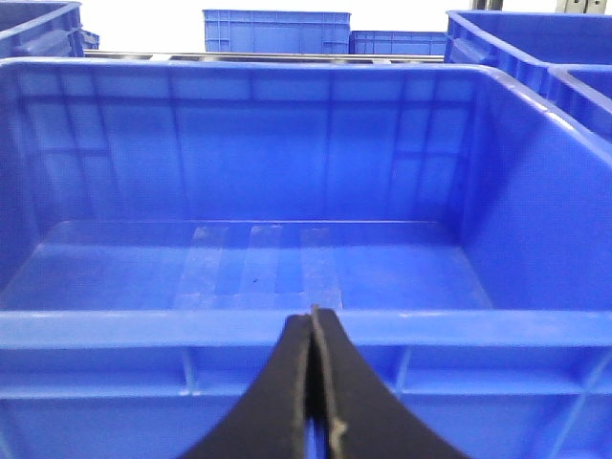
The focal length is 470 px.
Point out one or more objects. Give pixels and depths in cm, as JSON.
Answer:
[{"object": "box", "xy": [229, 328], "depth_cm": 13.8}]

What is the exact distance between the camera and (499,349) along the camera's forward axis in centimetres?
15.1

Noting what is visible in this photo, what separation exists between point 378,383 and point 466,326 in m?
0.070

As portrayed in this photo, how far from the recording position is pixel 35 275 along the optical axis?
37.4 centimetres

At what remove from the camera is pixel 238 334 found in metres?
0.137

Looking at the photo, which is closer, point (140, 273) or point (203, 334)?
point (203, 334)

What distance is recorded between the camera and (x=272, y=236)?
16.74 inches

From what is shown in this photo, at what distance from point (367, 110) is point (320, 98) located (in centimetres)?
4.1

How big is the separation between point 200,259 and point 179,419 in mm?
236

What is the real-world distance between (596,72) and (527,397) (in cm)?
32.5

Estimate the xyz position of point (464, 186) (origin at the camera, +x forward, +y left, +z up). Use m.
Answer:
(0.420, -0.138, 0.029)

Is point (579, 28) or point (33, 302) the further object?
point (579, 28)

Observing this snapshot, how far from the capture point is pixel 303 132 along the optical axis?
400 millimetres

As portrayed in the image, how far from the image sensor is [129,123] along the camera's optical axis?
1.280ft

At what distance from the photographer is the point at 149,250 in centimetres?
40.6

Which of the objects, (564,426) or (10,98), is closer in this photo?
(564,426)

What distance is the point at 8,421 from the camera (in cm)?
16.6

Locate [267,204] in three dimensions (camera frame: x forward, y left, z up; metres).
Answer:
(0.433, 0.040, 0.014)
